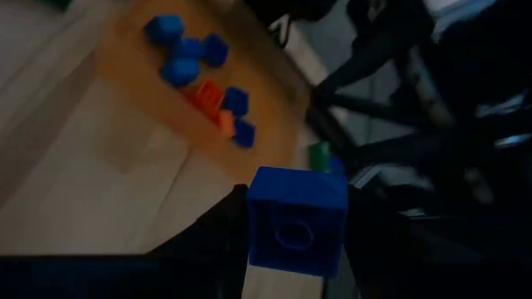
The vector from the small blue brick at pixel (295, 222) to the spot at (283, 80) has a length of 39.4 centimeters.
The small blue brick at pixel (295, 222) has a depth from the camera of 8.8 centimeters.
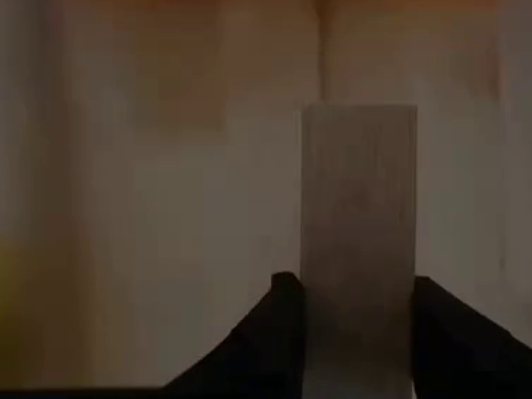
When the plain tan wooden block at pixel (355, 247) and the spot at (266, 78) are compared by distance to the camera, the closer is the plain tan wooden block at pixel (355, 247).
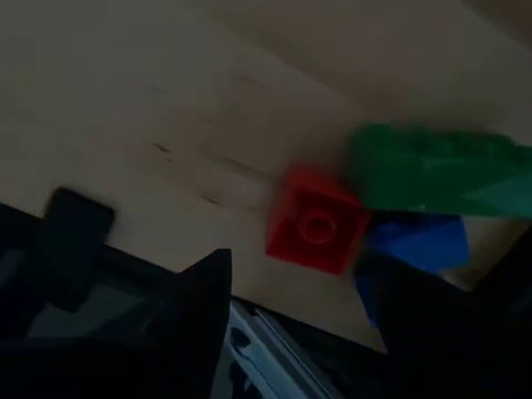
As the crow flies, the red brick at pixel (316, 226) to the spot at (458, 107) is 7.0 centimeters.
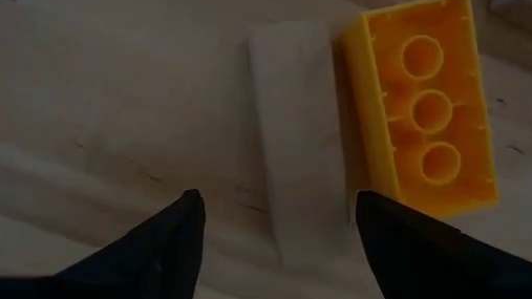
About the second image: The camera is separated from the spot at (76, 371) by 20.9 centimeters.
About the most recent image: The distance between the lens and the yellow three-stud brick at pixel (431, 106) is 10.6 centimeters.
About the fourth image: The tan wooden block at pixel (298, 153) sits 11.7 centimeters from the camera.
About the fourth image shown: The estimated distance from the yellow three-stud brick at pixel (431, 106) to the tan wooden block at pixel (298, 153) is 4.4 centimeters.
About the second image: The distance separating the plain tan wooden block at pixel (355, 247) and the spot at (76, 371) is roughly 16.0 centimeters.
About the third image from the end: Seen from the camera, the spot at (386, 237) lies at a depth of 10.5 centimeters.
